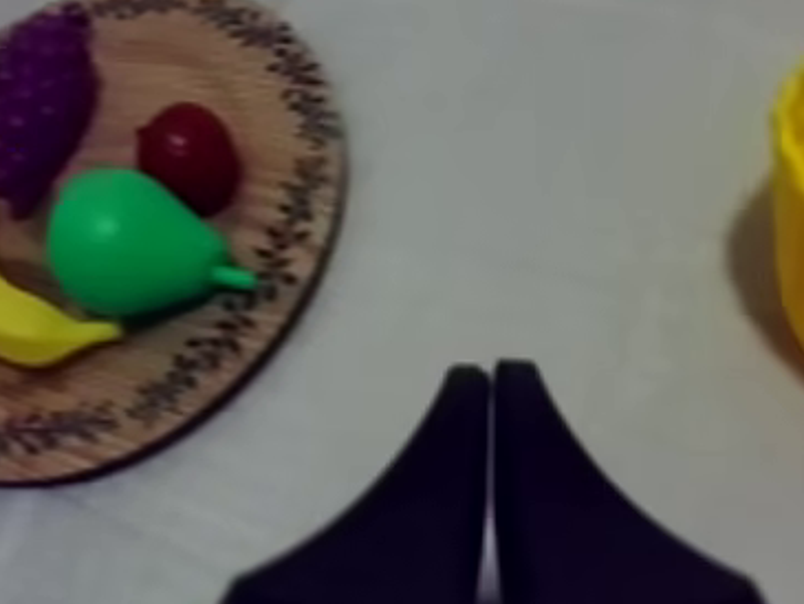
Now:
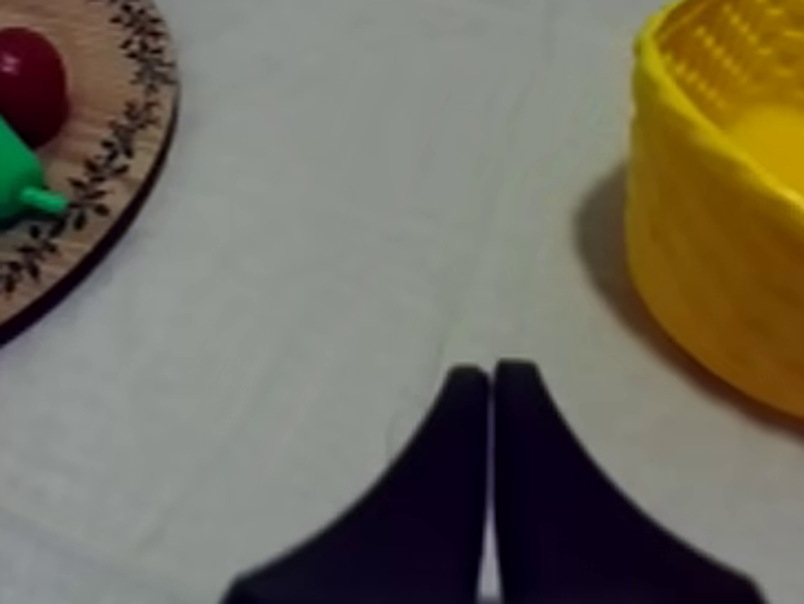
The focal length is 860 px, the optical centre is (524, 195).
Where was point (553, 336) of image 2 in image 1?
[707, 368]
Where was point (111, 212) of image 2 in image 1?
[298, 280]
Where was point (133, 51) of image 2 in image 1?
[294, 102]
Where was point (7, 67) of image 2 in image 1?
[178, 150]
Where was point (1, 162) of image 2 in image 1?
[188, 249]
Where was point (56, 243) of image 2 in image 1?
[251, 317]
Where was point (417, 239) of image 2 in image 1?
[582, 277]
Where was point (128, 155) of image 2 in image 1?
[307, 219]
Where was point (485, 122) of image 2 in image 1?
[641, 143]
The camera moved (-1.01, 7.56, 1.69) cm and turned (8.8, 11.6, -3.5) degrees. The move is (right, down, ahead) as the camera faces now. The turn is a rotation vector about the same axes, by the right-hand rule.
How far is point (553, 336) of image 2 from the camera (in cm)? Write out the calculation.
Match in image 1: (707, 368)
Lens distortion: small
With the camera's turn undone = (707, 368) rotated by (-8.8, -11.6, 3.5) degrees = (519, 512)
Disparity in y = 512 - 336 = 176 px
Pixels from centre = 512 - 195 = 317 px
Depth = (focal length * move down - pixels from centre * move ahead) / disparity = (860 * 7.56 - 317 * 1.69) / 176 = (6501.6 - 535.73) / 176 = 5965.87 / 176 = 33.9 cm
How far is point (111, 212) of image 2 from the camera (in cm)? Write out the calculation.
Match in image 1: (298, 280)
Lens distortion: too large to triangulate
Depth by eye: about 30.9 cm
